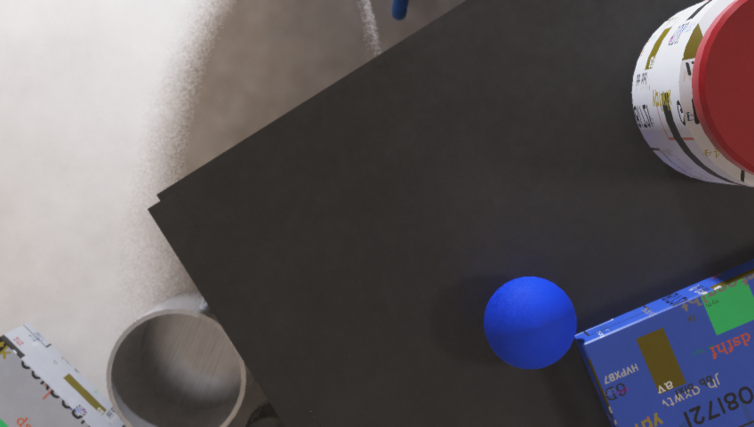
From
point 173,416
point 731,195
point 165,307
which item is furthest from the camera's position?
point 173,416

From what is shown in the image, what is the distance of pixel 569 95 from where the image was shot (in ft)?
2.08

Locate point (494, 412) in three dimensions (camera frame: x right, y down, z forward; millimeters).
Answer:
(57, 96, 641)

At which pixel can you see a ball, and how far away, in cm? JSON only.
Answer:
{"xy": [530, 323], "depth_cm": 59.6}

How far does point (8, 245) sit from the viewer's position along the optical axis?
92.5 centimetres

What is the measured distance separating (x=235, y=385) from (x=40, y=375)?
136 mm

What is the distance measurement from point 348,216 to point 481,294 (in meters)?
0.07

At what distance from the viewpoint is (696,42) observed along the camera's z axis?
52.5cm

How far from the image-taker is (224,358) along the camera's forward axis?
0.92 metres

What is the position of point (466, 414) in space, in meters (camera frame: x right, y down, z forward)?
(0.043, 0.096, 0.642)

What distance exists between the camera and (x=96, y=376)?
929 millimetres

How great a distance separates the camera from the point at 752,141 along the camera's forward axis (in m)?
0.51

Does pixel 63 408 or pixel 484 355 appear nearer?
pixel 484 355

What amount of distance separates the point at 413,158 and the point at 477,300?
0.07 metres

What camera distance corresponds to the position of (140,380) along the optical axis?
90.5 cm

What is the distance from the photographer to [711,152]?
528 millimetres

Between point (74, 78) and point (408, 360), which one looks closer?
point (408, 360)

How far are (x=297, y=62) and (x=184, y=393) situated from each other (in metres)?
0.24
